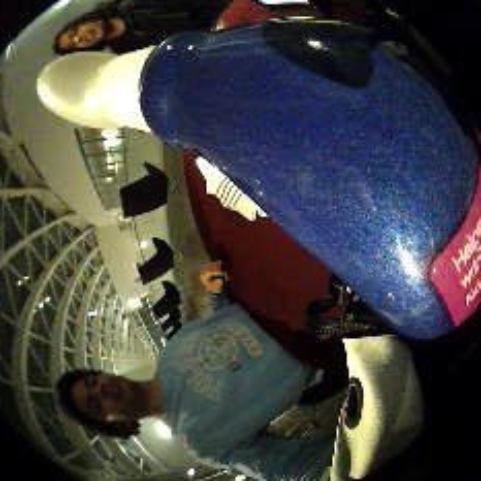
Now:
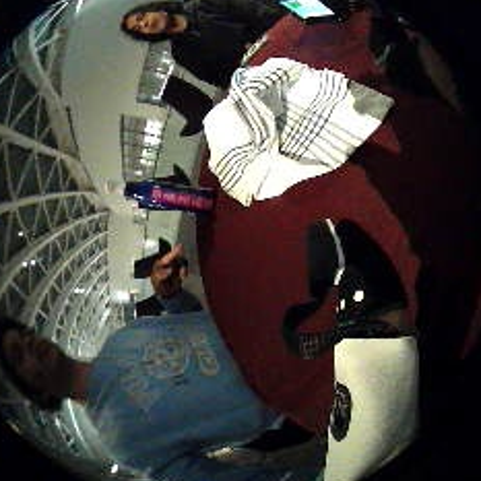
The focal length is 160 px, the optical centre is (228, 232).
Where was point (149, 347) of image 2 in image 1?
[201, 348]
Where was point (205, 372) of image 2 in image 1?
[252, 355]
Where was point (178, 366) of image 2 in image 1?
[229, 356]
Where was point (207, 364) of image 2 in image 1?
[252, 347]
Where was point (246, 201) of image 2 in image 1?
[251, 217]
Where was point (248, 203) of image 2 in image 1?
[253, 218]
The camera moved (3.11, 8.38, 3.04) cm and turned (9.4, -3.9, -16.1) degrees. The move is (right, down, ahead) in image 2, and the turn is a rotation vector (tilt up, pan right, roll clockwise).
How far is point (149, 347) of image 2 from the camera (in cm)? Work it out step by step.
Same point in image 1: (201, 348)
Lens distortion: too large to triangulate
Estimated depth ≈ 29.8 cm
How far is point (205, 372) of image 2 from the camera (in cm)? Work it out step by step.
Same point in image 1: (252, 355)
Lens distortion: too large to triangulate
Estimated depth ≈ 25.7 cm
